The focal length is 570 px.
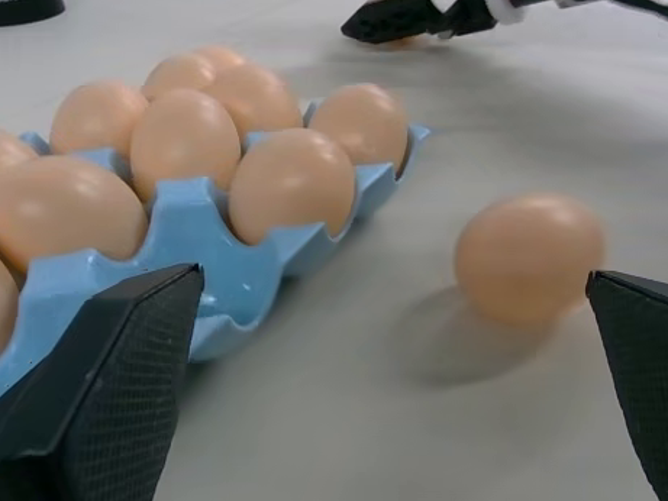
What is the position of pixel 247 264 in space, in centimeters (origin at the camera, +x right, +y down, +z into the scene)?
(-2.8, 0.5, 19.0)

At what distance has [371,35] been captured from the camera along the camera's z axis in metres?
0.419

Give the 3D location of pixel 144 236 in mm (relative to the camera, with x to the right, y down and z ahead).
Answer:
(-63, -5, 193)

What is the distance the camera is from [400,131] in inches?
9.45

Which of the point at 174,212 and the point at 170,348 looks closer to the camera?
the point at 170,348

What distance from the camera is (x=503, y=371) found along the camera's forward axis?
0.183 metres

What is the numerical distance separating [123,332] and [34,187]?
0.410 feet

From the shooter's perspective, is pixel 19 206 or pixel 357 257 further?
pixel 357 257

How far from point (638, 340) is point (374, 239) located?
0.535ft

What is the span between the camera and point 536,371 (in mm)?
182

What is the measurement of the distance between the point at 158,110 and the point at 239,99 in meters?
0.039

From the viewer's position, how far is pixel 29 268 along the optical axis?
16.4cm

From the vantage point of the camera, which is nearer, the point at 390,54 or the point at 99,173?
the point at 99,173

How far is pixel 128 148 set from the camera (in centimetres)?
22.5

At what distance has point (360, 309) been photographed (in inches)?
8.24

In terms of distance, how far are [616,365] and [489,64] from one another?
0.339 m

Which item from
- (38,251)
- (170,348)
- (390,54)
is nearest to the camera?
(170,348)

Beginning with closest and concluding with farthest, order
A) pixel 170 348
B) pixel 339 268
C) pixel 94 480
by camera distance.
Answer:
pixel 94 480
pixel 170 348
pixel 339 268

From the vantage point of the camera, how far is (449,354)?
0.623ft

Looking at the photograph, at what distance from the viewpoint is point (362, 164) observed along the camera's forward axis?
232 millimetres

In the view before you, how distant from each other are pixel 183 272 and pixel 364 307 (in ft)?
0.395

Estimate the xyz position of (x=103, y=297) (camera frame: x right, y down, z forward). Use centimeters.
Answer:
(-3.1, 0.6, 7.9)

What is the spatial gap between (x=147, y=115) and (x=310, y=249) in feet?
0.281
